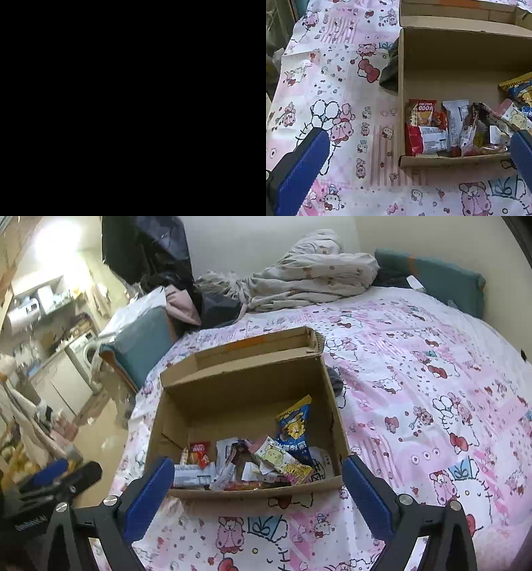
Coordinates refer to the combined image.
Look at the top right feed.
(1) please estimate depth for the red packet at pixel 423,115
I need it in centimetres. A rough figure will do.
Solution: ~33 cm
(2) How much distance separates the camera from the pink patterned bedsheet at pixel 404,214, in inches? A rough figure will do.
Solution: ~10 in
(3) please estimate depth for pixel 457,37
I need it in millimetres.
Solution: ~300 mm
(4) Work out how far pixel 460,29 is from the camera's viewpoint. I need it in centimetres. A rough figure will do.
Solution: ~29 cm
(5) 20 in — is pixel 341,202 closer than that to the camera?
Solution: yes
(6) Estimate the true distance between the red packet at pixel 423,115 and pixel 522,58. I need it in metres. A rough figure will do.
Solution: ~0.21 m
